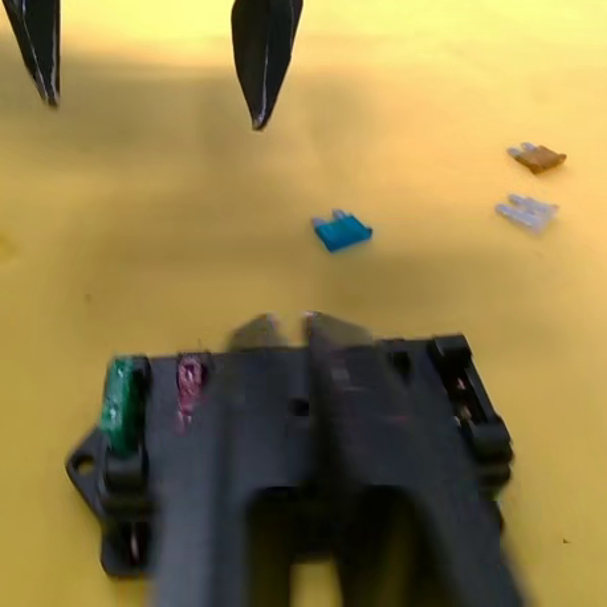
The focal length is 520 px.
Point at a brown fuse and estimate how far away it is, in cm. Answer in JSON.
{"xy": [534, 157], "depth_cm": 22.8}
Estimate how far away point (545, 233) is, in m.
0.198
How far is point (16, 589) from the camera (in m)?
0.111
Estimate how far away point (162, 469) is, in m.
0.103
